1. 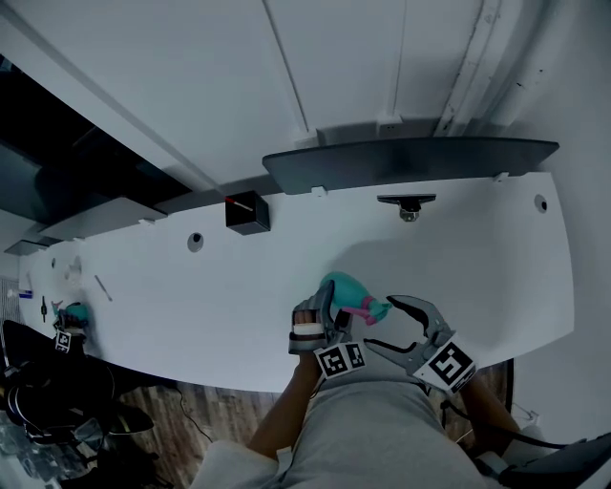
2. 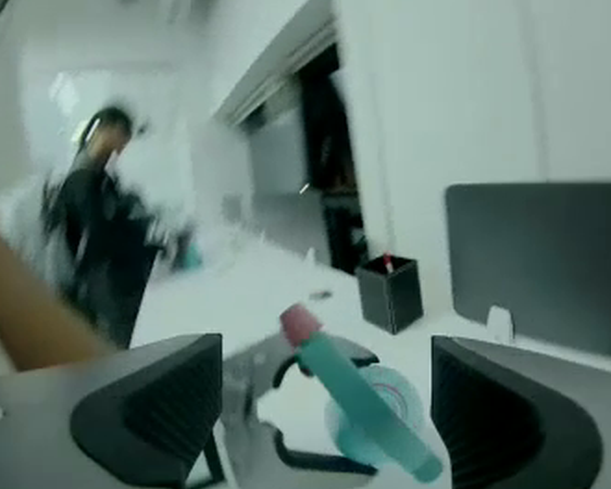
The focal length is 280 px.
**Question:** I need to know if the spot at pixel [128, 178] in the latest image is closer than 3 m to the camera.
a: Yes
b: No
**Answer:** a: Yes

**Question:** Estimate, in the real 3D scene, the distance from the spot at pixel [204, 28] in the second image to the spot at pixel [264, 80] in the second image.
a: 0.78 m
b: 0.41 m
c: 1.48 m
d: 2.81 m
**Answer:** c: 1.48 m

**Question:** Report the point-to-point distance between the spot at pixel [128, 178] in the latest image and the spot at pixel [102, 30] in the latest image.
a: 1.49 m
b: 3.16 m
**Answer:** a: 1.49 m

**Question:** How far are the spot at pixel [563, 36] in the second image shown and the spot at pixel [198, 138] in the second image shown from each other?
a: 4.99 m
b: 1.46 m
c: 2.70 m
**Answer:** c: 2.70 m

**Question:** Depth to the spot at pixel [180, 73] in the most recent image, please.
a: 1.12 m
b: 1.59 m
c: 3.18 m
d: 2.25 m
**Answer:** d: 2.25 m

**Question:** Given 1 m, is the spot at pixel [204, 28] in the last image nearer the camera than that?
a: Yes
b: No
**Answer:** b: No

